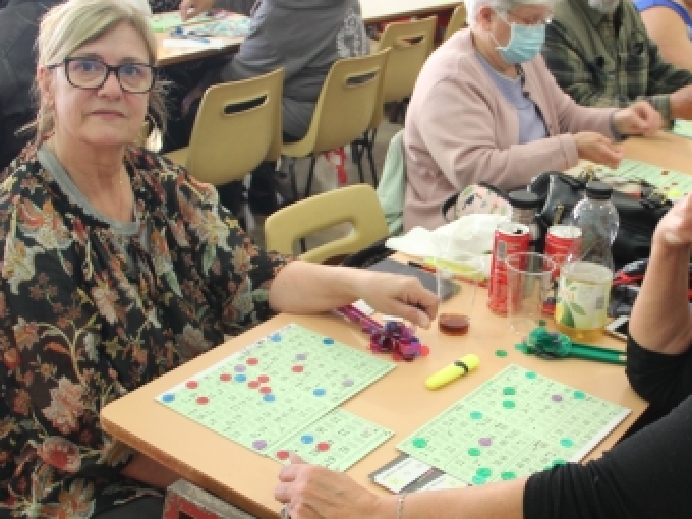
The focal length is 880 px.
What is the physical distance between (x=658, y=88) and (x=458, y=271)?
2005 millimetres

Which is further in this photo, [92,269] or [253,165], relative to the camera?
[253,165]

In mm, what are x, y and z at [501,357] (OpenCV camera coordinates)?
(292, 184, 1638)

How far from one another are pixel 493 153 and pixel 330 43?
173cm

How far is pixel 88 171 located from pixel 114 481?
1.84 ft

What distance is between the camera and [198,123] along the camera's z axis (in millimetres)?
3285

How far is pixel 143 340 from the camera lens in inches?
66.5

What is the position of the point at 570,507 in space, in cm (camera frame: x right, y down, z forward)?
(30, 33, 114)

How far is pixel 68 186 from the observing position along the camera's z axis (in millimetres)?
1642

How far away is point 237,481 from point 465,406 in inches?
15.8

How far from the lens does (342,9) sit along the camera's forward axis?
13.1 ft

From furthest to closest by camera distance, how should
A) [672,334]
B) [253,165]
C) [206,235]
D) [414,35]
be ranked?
[414,35]
[253,165]
[206,235]
[672,334]

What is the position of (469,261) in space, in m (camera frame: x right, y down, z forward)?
(0.27, 0.00, 1.93)

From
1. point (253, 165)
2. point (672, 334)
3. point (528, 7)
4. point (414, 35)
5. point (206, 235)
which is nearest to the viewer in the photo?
point (672, 334)

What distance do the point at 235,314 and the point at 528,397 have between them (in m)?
0.67

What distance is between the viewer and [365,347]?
1690 millimetres

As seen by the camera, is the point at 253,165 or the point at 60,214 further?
the point at 253,165

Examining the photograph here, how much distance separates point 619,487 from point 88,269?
3.21 ft

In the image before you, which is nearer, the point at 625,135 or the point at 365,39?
the point at 625,135

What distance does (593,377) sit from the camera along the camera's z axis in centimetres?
157

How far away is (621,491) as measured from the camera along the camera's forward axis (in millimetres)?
1117

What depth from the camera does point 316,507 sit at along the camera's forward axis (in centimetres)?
123

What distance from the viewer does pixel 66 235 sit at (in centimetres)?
160
